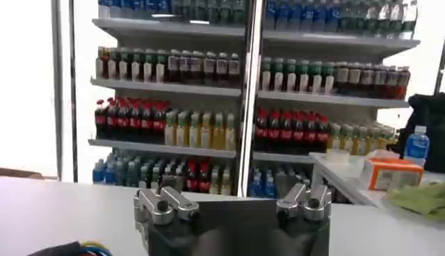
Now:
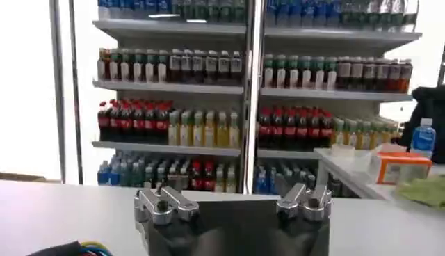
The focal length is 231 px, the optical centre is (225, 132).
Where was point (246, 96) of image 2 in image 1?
[243, 98]
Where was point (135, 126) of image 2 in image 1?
[132, 125]
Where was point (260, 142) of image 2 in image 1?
[256, 144]
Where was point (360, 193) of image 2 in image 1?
[352, 199]
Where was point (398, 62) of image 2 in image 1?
[396, 69]
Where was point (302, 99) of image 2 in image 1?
[299, 102]
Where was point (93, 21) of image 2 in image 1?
[93, 20]
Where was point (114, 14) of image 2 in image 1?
[114, 13]
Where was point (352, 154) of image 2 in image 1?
[346, 160]
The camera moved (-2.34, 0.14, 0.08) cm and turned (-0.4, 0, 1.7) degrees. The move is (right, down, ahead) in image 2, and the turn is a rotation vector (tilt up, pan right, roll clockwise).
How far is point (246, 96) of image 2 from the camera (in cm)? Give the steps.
Match in image 1: (243, 98)
Lens distortion: small
Without the rotation = (243, 98) rotated by (0.4, 0, -1.7) degrees = (242, 96)
Parallax in x = 242 − 246 = -4 px, too small to triangulate
Depth ≈ 120.4 cm
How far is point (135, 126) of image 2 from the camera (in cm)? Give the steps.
Match in image 1: (132, 125)
Lens distortion: small
Without the rotation = (132, 125) rotated by (0.4, 0, -1.7) degrees = (132, 126)
Parallax in x = 132 − 135 = -3 px, too small to triangulate
Depth ≈ 135.8 cm
